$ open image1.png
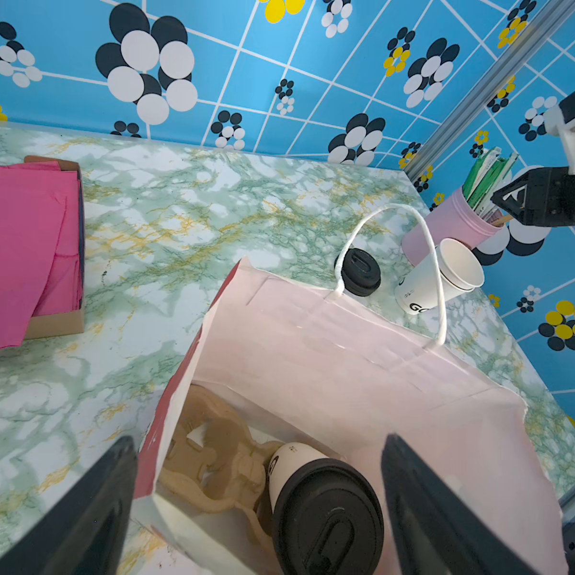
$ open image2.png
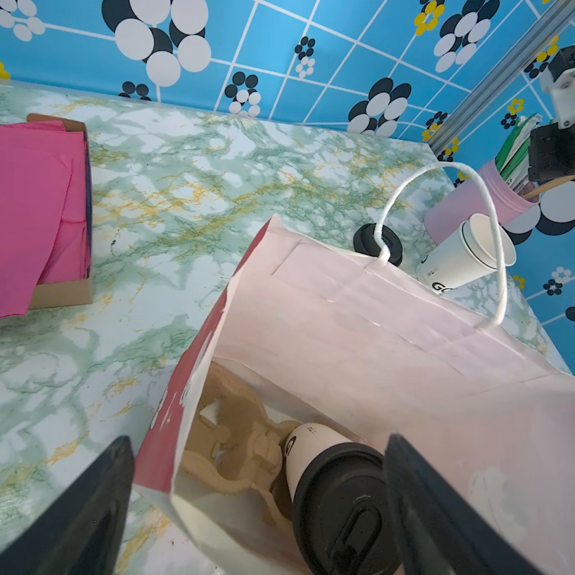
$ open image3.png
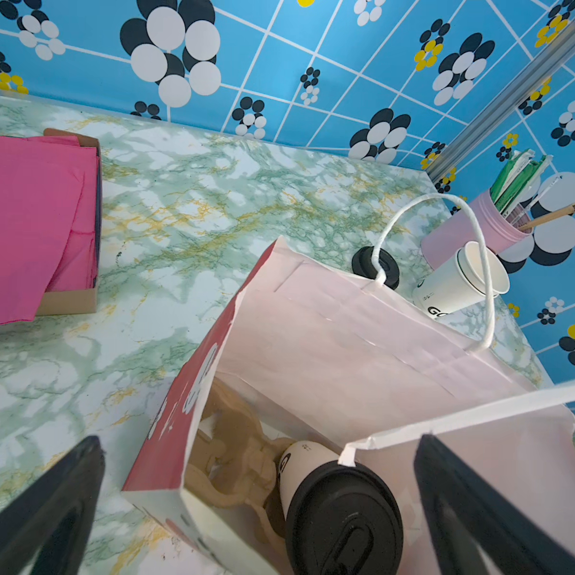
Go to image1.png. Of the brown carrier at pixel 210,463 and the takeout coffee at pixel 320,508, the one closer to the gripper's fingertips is the takeout coffee.
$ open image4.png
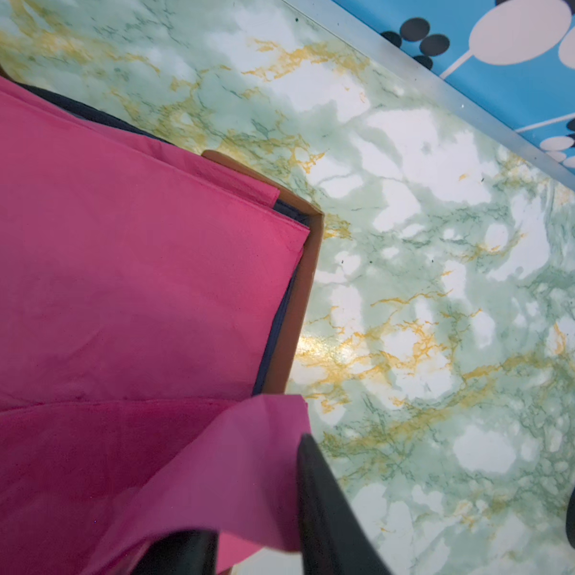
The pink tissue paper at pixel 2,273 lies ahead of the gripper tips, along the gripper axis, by two inches.
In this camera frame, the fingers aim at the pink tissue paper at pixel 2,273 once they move up.
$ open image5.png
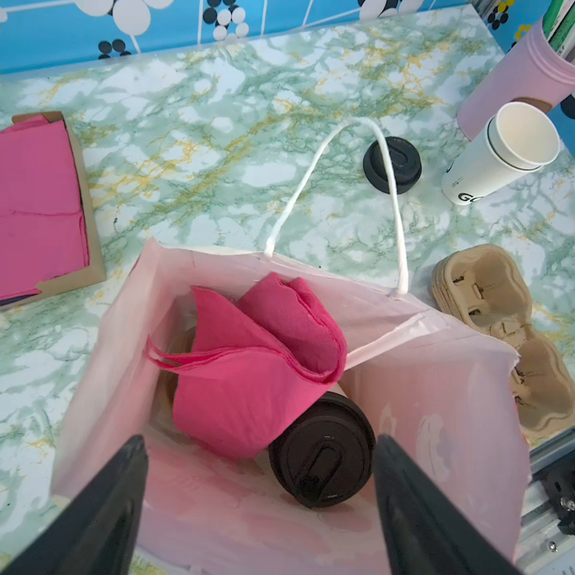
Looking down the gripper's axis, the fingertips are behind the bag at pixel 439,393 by four inches.
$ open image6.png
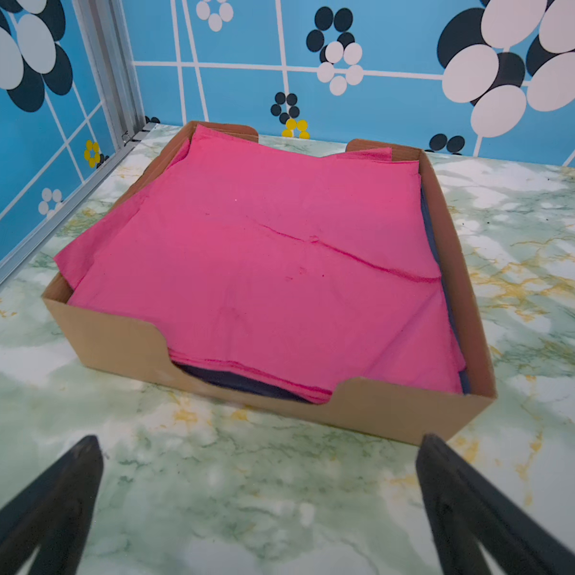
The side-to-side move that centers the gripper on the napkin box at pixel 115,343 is three inches to the left.
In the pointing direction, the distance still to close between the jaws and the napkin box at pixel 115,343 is three inches.
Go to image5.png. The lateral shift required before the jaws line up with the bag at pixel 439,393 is five inches to the right.
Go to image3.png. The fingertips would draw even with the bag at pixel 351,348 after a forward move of five inches.
